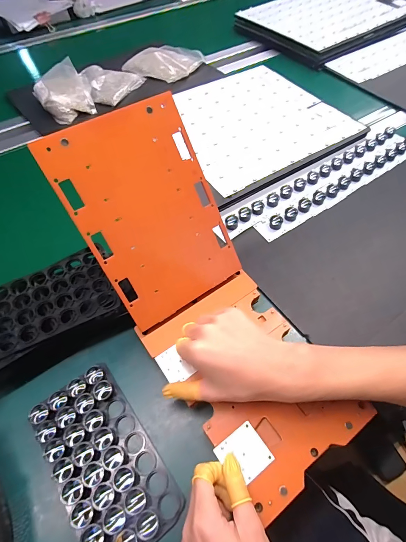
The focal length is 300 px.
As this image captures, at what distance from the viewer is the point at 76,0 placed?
3.437ft

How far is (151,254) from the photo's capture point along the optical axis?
365mm

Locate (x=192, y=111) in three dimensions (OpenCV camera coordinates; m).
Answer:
(-0.023, -0.371, 0.705)

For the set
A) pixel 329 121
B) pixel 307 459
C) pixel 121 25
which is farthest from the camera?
pixel 121 25

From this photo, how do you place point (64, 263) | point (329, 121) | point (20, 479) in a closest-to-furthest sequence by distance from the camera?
point (20, 479) → point (64, 263) → point (329, 121)

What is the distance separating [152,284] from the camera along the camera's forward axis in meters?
0.37

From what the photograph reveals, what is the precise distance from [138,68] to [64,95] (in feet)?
0.75

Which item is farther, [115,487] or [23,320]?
[23,320]

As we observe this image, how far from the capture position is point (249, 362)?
288 mm

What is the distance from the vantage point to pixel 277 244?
19.21 inches

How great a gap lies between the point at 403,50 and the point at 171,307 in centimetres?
101.3

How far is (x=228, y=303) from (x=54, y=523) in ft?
0.99

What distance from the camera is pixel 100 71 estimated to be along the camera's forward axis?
792mm

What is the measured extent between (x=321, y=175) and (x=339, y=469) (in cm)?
63.5

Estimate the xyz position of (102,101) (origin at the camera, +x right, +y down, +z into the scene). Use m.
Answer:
(-0.239, -0.404, 0.733)

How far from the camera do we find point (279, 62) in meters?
0.84

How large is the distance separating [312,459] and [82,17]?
1.41 meters

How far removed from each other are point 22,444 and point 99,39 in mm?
1291

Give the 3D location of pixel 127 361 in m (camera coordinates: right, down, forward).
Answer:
(-0.101, 0.122, 0.409)

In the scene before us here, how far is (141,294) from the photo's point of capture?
1.213 feet

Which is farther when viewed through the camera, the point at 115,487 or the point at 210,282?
the point at 210,282

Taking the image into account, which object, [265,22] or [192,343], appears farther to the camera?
[265,22]

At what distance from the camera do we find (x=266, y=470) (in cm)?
30.1
